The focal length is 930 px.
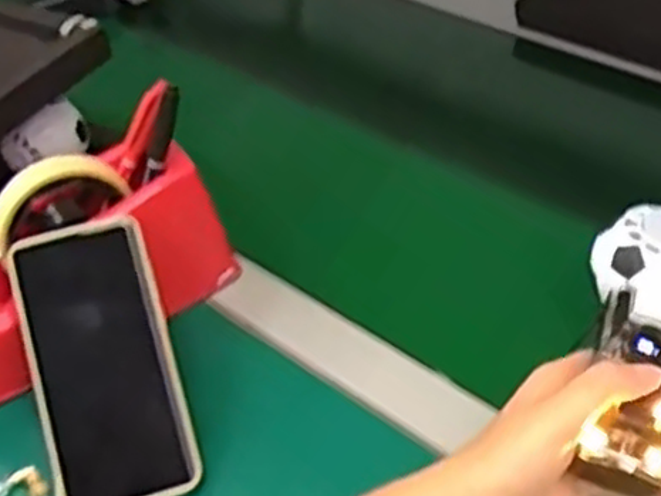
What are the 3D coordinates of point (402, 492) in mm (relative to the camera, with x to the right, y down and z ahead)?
(34, 113, 428)

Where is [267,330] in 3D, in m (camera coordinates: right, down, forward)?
(-0.041, 0.054, 0.603)

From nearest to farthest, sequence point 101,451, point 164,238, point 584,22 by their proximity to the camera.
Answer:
point 101,451, point 164,238, point 584,22

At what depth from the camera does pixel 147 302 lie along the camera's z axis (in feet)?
1.728

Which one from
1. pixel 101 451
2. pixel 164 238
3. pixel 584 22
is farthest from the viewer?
pixel 584 22

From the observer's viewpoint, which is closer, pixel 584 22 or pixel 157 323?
pixel 157 323

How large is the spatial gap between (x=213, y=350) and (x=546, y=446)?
230 mm

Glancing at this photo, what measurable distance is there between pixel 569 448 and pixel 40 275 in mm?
306

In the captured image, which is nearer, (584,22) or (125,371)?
(125,371)

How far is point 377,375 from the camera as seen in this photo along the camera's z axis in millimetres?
591

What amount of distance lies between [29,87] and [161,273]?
172 mm

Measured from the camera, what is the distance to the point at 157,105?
56.7cm

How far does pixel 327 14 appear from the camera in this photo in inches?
65.30

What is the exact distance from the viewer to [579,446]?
0.420m

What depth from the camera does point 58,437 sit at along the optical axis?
511 mm

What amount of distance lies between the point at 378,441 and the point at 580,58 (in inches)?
17.89

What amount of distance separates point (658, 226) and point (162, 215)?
0.288 meters

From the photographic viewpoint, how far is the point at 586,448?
0.421 meters

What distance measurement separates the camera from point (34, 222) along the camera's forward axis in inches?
21.43

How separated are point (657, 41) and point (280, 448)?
533 millimetres

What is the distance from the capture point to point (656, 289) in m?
0.479

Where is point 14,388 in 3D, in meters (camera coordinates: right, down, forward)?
(-0.196, 0.087, 0.577)

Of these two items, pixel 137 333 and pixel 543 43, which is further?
pixel 543 43
